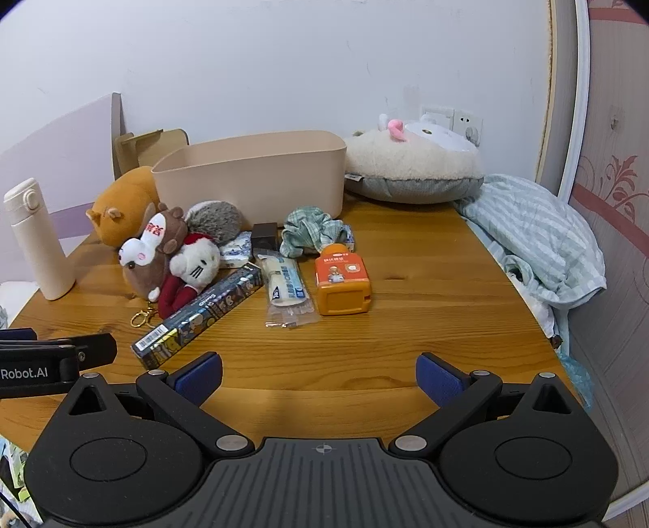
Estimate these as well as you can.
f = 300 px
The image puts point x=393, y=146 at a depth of 44 cm.
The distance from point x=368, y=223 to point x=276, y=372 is 29 cm.
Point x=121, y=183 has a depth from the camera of 41 cm.
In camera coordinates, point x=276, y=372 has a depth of 25 cm.
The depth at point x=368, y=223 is 46 cm.
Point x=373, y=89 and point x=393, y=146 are 29 cm apart.
